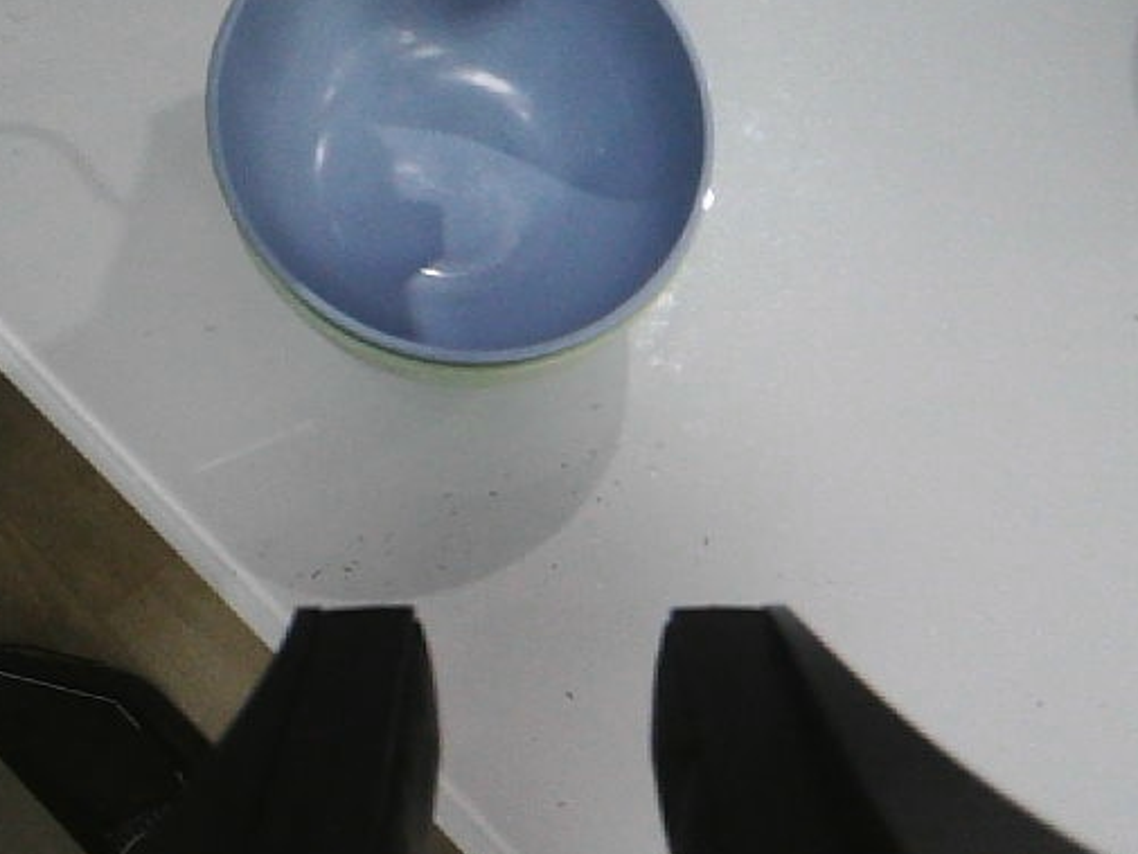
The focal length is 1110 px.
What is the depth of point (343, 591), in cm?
32.2
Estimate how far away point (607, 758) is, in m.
0.311
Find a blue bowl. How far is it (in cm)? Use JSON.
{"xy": [463, 170], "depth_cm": 35.2}
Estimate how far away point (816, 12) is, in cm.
40.8
